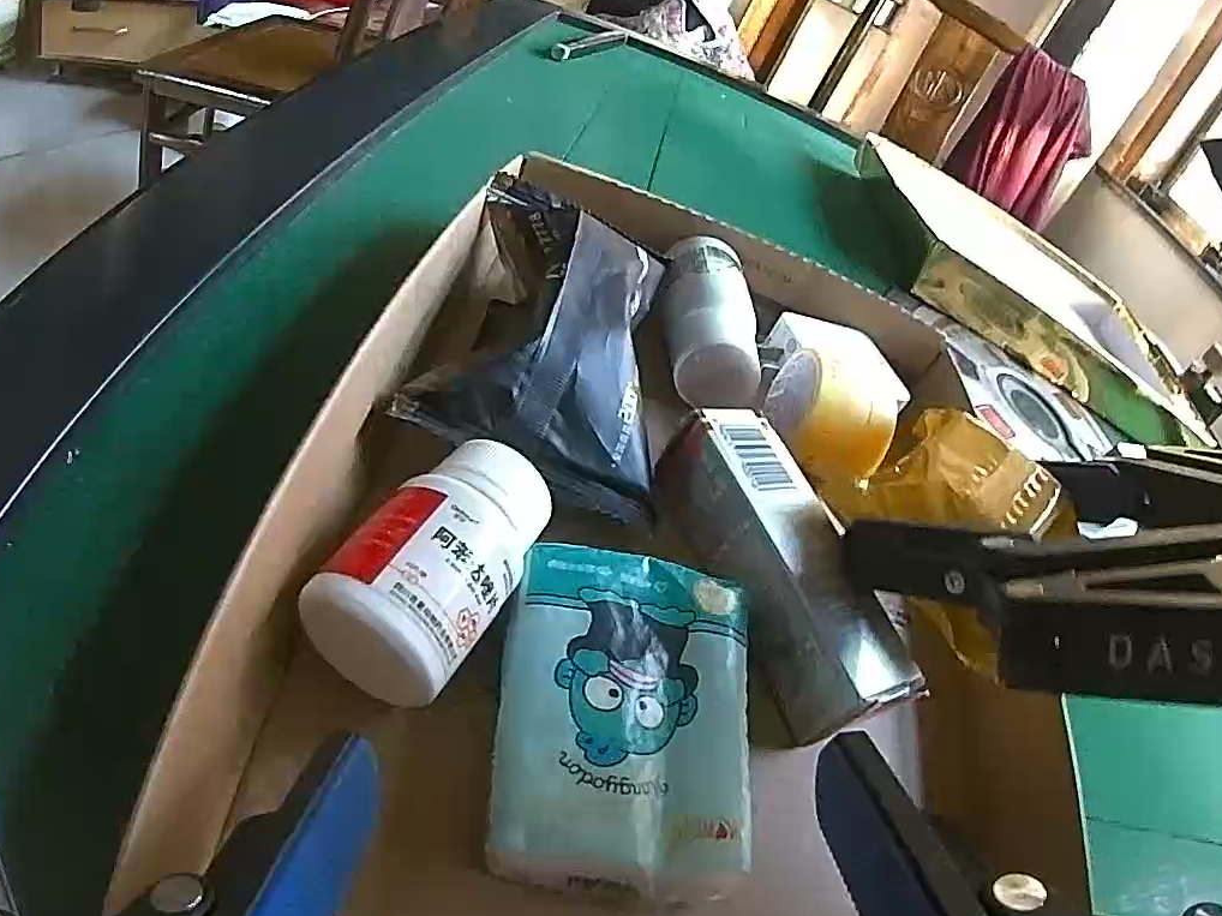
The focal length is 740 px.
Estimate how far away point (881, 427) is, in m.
0.225
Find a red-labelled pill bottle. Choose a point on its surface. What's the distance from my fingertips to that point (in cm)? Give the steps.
Where the fingertips would meet: at (597, 739), depth ≈ 13.1 cm
Red-labelled pill bottle: at (423, 568), depth ≈ 13.7 cm
Ahead = object depth − fingertip depth = 13.7 − 13.1 = 0.6 cm
Right of the fingertips ≈ -3.3 cm
Down from the fingertips ≈ -3.1 cm
Distance = √(ahead² + right² + down²) = √(0.6² + (-3.3)² + (-3.1)²) = 4.6 cm
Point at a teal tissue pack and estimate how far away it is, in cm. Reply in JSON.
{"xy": [621, 724], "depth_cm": 14.3}
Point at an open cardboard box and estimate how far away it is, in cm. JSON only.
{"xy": [267, 580], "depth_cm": 13.1}
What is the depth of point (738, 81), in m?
0.604
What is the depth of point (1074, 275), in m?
0.568
